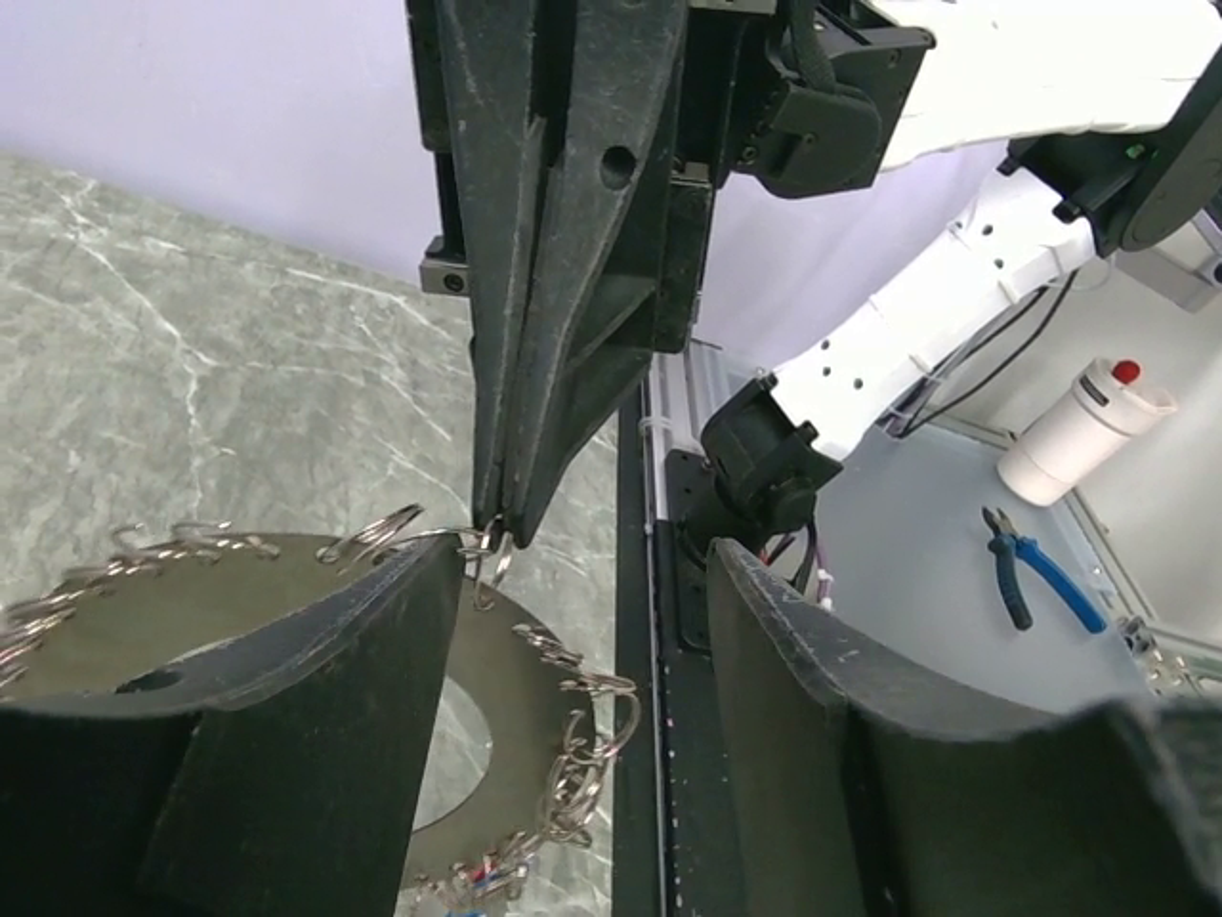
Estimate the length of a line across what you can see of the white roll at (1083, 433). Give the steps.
Actual size ≈ 7.7 cm
Edges: (1058, 400), (1103, 459)
Size in the image = √((1103 − 1058)² + (459 − 400)²) = 74 px
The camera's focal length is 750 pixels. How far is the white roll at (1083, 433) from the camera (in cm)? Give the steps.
Distance from the camera = focal length × actual size ÷ size in the image = 750 × 7.7 ÷ 74 = 78.0 cm
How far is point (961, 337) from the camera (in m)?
0.45
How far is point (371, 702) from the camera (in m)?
0.10
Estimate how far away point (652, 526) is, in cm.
60.1
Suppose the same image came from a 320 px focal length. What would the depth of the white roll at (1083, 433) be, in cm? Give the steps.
Distance from the camera = focal length × actual size ÷ size in the image = 320 × 7.7 ÷ 74 = 33.3 cm
